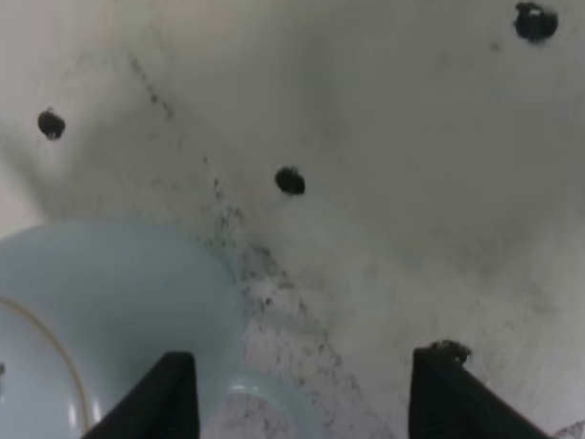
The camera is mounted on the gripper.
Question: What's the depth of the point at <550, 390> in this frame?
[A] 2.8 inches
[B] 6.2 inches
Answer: B

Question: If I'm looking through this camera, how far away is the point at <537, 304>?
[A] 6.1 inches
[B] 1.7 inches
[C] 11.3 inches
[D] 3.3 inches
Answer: A

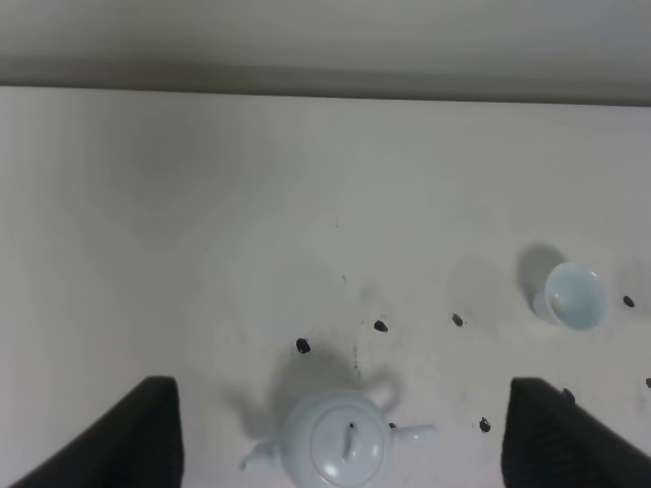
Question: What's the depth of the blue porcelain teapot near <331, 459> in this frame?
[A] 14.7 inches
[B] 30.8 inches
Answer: A

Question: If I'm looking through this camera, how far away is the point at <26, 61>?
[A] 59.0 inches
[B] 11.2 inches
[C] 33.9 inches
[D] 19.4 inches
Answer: D

